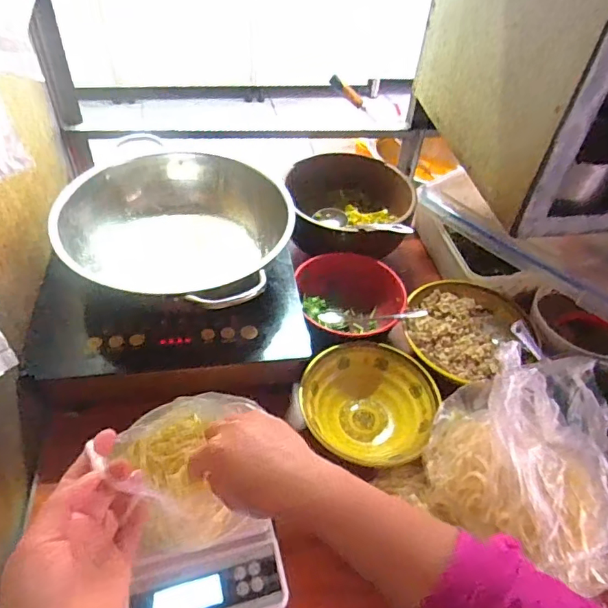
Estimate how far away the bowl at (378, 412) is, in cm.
62.2
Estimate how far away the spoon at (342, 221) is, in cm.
73.3
